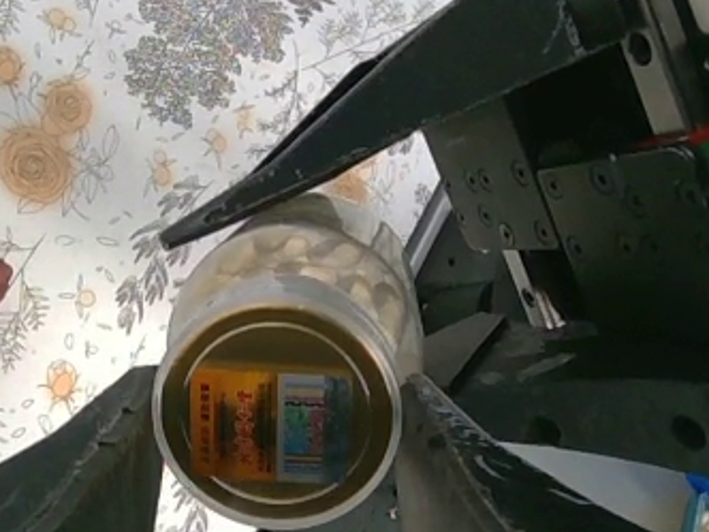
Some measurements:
The distance between the lens and point x=652, y=240 is 16 cm.
The additional distance from the camera to point x=5, y=402, beyond point x=246, y=204, is 22 cm.
Of point x=171, y=24 and point x=16, y=233, the more distant from the viewpoint is point x=171, y=24.
From the viewpoint of this photo, point x=295, y=30 is 58 cm away.
The distance between the lens and point x=624, y=468 is 74 cm.
